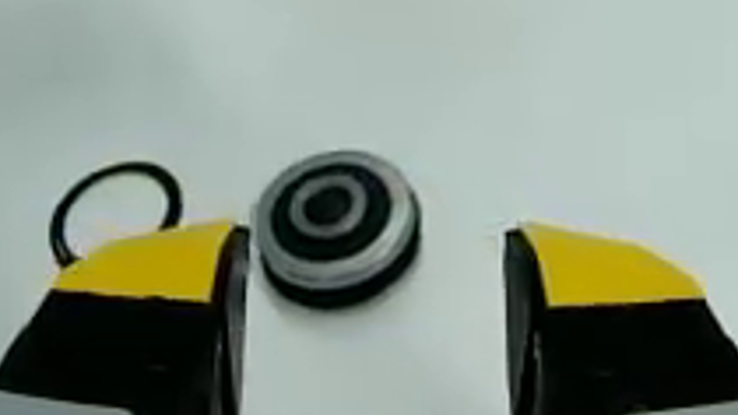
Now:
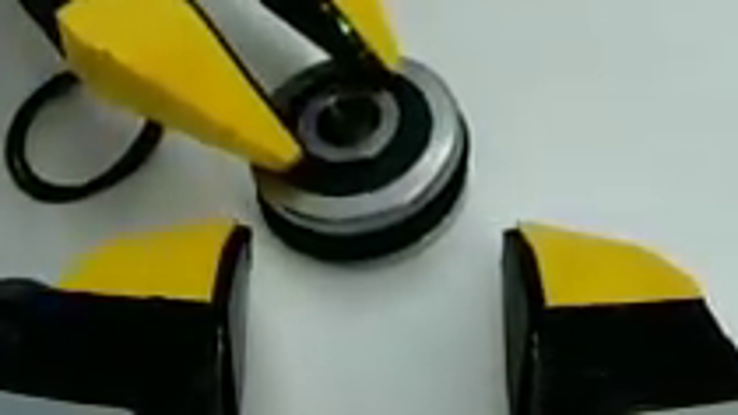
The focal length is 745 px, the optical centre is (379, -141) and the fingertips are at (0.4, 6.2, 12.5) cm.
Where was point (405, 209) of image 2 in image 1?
[374, 266]
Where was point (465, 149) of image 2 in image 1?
[418, 222]
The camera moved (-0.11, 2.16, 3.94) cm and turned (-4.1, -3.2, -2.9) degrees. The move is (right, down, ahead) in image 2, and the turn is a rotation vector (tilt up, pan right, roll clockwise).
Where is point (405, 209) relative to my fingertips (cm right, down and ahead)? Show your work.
In image 1: (374, 266)
Lens distortion: too large to triangulate
Depth by eye ≈ 12.1 cm
Right of the camera ≈ 0.5 cm
Down from the camera ≈ 6.1 cm
Offset = (right, down, depth) - fingertips = (0.5, 6.1, 12.1) - (0.4, 6.2, 12.5) = (0.1, -0.1, -0.4) cm
If I closed now, would that point be between the fingertips? yes
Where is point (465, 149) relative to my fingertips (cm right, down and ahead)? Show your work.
In image 1: (418, 222)
Lens distortion: too large to triangulate
Depth by eye ≈ 13.4 cm
Right of the camera ≈ 1.6 cm
Down from the camera ≈ 5.5 cm
Offset = (right, down, depth) - fingertips = (1.6, 5.5, 13.4) - (0.4, 6.2, 12.5) = (1.2, -0.7, 0.9) cm
If I closed now, would that point be between the fingertips? maybe
